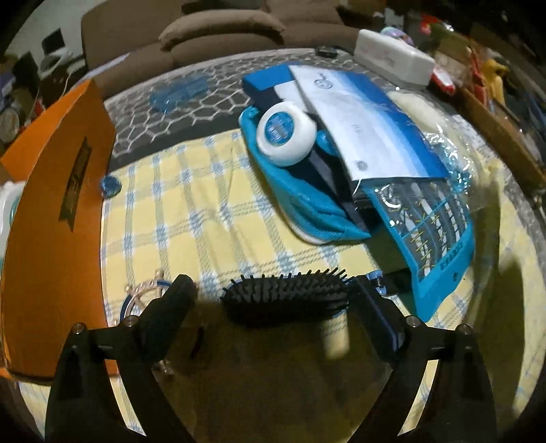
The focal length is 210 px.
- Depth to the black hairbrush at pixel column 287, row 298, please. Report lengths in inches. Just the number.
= 4.0
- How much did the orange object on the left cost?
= I can't tell its price from the photo.
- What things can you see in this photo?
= Black bristled object, checked cloth, orange box-like object, blue-and-white packaging, cushions, gripper fingers
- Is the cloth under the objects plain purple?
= No, the cloth is pale yellow with a checked pattern.
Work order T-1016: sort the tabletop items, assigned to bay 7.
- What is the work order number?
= The work order number is T-1016.
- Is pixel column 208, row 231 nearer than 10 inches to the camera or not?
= yes
